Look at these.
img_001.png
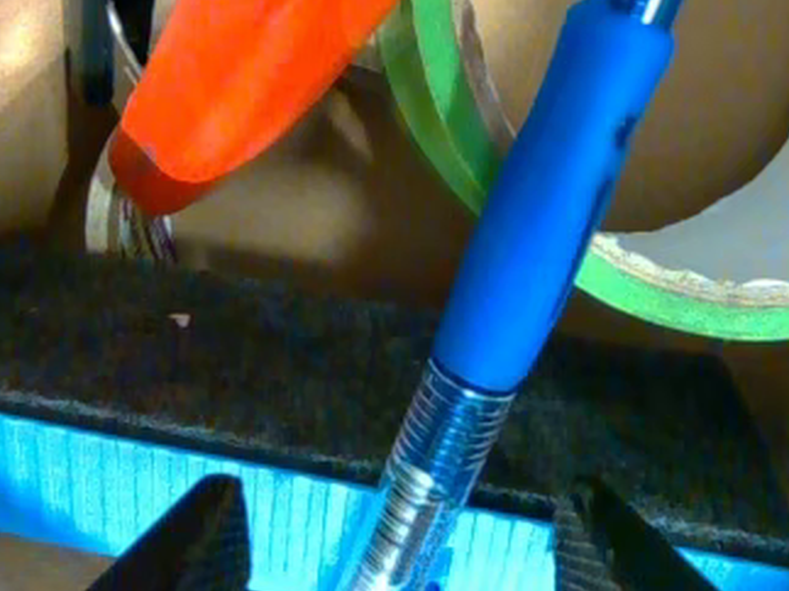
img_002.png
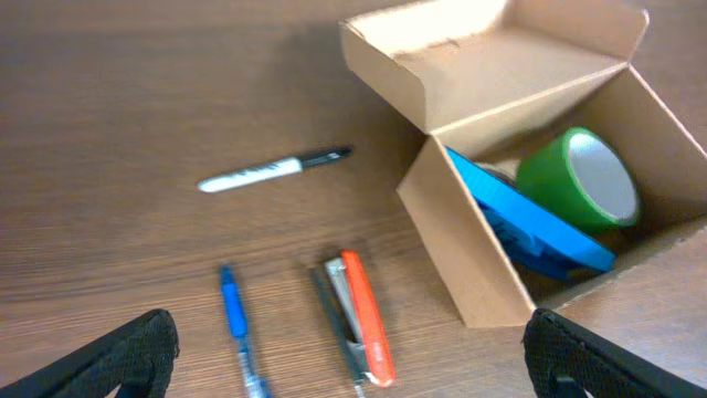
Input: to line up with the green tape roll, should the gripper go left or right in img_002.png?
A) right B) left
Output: A
